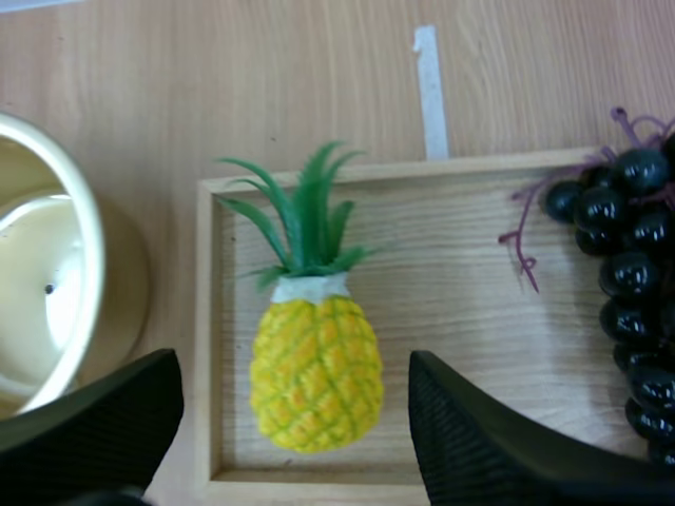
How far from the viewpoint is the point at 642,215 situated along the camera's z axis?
0.168 meters

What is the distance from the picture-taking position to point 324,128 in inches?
9.45

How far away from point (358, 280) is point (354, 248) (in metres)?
0.017

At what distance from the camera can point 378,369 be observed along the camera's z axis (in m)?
0.171

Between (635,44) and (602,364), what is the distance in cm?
17.3

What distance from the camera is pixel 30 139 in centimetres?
18.2

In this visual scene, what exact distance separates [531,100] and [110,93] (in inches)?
10.28

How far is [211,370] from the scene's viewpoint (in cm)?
20.6

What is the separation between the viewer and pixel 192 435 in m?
0.225

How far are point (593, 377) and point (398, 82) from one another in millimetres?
187

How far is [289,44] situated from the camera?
25.2 cm

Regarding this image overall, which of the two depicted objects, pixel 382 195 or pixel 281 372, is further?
pixel 382 195

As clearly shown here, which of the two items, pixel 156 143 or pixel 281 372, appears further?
pixel 156 143

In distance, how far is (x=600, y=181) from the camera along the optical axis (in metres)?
0.178

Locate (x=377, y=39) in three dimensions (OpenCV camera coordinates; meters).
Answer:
(0.021, -0.131, 0.244)

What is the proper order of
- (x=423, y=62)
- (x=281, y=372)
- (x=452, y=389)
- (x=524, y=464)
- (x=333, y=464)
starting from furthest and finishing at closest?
(x=423, y=62) → (x=333, y=464) → (x=281, y=372) → (x=452, y=389) → (x=524, y=464)

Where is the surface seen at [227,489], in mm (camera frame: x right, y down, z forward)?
(-55, 112, 194)
